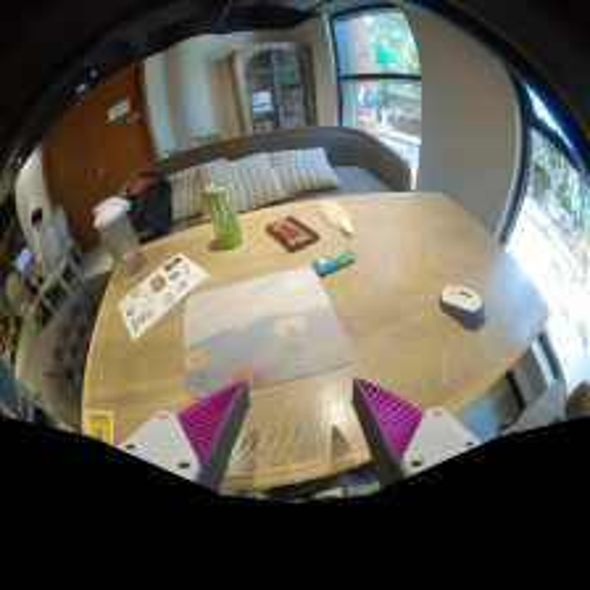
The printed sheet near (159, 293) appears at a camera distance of 44.3 centimeters.
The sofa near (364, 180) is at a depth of 117.8 centimeters.
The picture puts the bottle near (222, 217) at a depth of 45.8 centimeters.
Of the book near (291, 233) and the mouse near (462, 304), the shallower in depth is the mouse.
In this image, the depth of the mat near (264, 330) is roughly 36.3 centimeters.
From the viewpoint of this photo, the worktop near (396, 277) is 41.9 centimeters away.
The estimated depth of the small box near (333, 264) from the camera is 43.1 centimeters.
